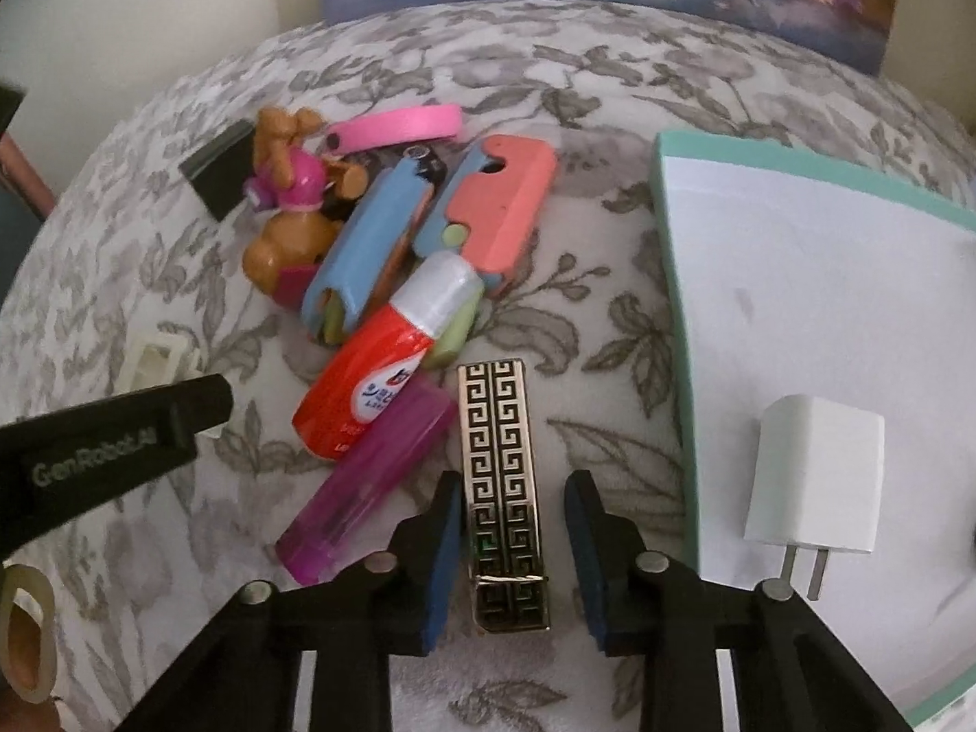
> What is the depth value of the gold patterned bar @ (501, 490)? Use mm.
Around 114 mm.
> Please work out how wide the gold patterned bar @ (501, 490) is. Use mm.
Around 20 mm.
